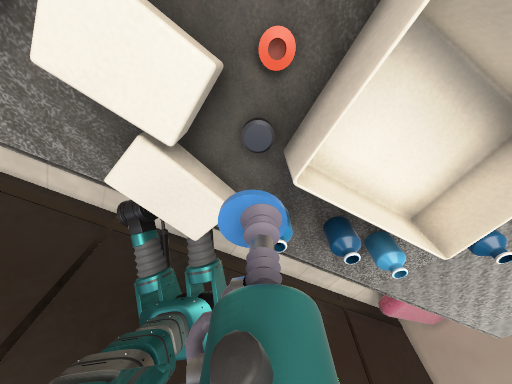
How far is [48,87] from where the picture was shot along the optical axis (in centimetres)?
25.1

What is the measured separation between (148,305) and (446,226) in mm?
824

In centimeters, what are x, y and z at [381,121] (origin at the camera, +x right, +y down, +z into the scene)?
(16.3, -9.2, 27.0)

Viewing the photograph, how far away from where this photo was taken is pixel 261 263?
3.55 inches

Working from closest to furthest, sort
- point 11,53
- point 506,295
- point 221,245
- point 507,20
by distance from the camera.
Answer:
point 507,20 < point 11,53 < point 506,295 < point 221,245

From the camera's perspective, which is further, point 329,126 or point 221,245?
point 221,245

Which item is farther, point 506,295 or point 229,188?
point 506,295

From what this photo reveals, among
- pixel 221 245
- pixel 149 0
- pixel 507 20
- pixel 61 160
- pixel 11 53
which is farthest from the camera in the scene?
pixel 221 245

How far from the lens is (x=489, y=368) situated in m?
1.268

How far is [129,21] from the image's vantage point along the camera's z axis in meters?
0.172

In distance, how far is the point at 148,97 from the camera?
20.3cm

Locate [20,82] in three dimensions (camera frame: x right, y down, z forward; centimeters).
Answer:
(-28.2, -13.1, 24.8)

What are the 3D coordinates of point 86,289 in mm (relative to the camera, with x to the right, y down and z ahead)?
(-730, 420, 894)

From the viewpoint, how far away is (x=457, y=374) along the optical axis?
137.4 cm

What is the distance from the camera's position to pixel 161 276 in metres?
0.681

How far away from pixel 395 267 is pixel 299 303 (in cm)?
34.6

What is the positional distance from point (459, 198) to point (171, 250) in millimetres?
1280

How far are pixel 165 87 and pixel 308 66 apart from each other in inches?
6.31

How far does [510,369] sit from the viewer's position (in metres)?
1.199

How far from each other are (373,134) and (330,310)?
5.218ft

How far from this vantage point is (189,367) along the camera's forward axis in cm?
6.7

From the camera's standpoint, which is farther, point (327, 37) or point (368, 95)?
point (368, 95)

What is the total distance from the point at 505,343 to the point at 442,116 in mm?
1898
